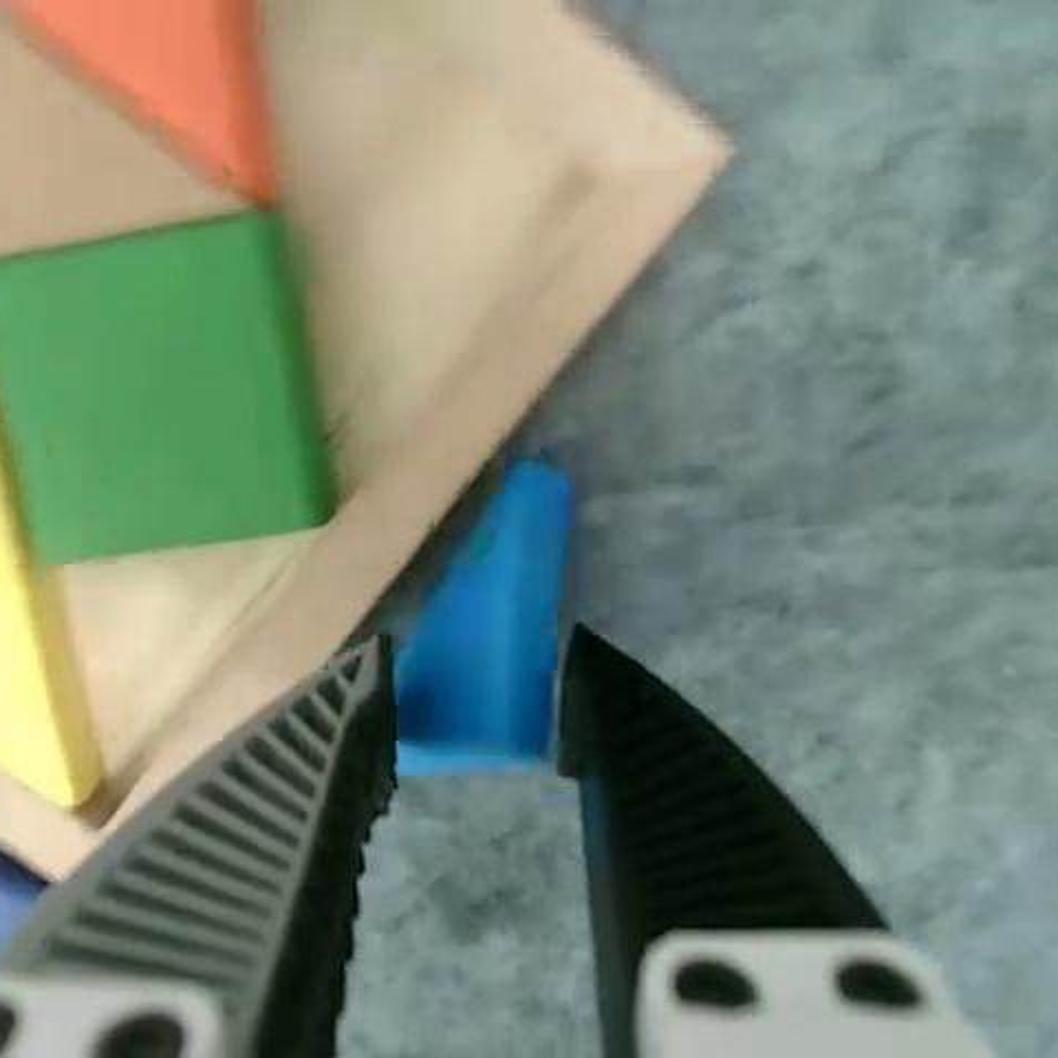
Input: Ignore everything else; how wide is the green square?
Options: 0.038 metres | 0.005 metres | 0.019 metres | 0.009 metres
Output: 0.038 metres
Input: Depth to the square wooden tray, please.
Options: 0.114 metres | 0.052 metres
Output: 0.114 metres
